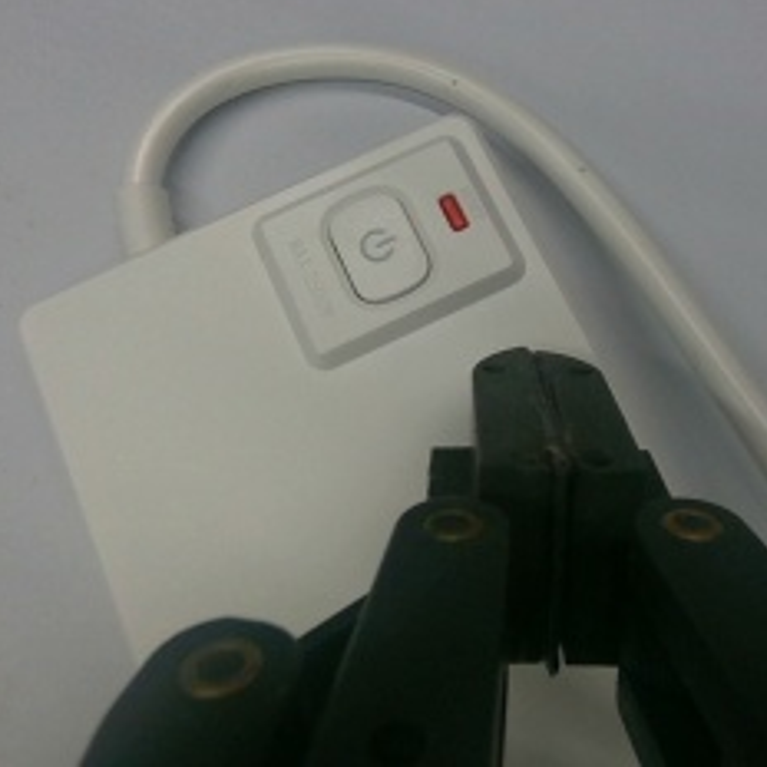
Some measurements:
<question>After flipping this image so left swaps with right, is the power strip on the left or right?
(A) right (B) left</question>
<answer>(A) right</answer>
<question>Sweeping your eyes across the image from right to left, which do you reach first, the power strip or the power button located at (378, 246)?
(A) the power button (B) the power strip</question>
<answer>(A) the power button</answer>
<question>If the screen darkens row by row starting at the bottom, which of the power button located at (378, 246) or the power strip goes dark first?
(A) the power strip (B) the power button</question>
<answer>(A) the power strip</answer>
